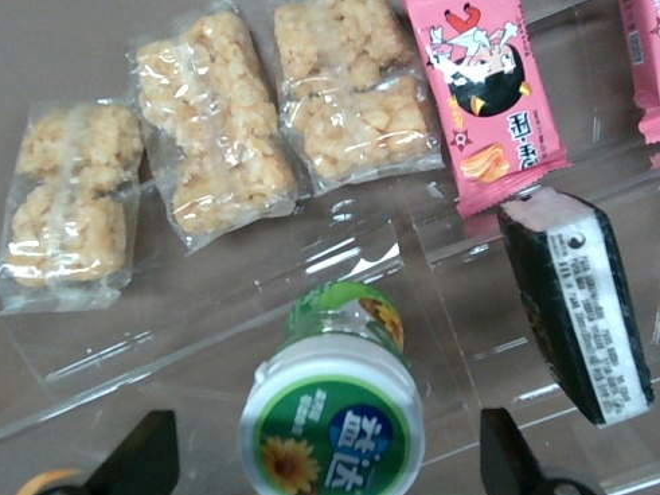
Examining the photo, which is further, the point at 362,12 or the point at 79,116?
the point at 79,116

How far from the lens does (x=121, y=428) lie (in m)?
0.273

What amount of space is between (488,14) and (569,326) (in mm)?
138

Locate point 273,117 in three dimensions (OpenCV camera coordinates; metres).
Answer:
(-0.029, -0.066, 0.266)

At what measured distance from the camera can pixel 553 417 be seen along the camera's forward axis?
1.061 ft

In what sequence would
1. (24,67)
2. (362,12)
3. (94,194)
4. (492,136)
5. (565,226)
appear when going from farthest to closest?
1. (24,67)
2. (94,194)
3. (362,12)
4. (492,136)
5. (565,226)

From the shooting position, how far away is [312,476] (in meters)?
0.153

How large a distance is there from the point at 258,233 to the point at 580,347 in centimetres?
19.8

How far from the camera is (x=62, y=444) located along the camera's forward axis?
262 millimetres

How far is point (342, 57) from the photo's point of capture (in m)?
0.257

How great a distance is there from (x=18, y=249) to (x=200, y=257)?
94 millimetres

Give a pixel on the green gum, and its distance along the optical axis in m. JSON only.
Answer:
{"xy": [330, 429], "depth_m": 0.150}

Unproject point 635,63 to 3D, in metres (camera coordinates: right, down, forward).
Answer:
(0.148, -0.089, 0.239)

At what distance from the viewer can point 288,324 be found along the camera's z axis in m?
0.209

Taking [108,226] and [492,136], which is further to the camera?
[108,226]

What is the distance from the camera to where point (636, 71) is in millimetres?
240

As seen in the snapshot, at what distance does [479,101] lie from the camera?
22.7cm

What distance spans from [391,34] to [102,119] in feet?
0.524
